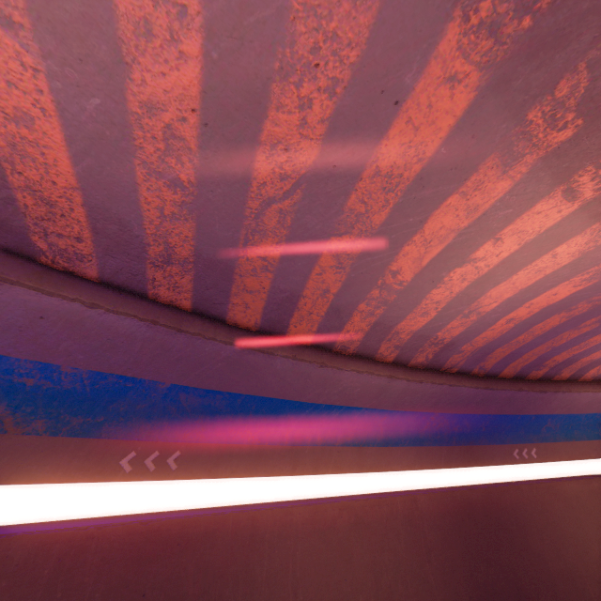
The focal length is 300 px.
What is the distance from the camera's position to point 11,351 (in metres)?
5.41

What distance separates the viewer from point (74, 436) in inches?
251

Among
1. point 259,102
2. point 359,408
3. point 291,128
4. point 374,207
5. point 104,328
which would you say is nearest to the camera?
point 259,102

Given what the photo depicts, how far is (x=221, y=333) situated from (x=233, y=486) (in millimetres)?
5059

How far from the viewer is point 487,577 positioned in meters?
11.3

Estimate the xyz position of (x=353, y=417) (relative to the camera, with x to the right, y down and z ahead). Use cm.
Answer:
(188, 415, 1067)

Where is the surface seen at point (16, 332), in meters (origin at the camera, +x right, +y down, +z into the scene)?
(-4.95, 0.56, 5.23)

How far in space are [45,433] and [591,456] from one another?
2244 centimetres

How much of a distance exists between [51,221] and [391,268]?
6.33 m

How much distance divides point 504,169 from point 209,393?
7.81 meters

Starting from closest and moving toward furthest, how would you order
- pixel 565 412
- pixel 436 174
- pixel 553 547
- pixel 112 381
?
1. pixel 436 174
2. pixel 112 381
3. pixel 553 547
4. pixel 565 412

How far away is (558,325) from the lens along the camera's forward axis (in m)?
9.97

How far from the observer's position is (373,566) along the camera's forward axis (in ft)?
32.0

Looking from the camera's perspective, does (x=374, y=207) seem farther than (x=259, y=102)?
Yes

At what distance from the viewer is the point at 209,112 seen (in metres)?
3.83

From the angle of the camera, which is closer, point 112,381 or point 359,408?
point 112,381

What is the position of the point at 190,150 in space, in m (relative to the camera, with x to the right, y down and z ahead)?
(-1.54, -2.09, 4.20)

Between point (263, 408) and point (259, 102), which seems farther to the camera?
point (263, 408)

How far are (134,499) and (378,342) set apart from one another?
7.73 m

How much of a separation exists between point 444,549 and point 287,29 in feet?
51.0

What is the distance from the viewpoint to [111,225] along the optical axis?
16.4 ft

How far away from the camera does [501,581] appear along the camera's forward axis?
11.4 m

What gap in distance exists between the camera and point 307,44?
3285 millimetres
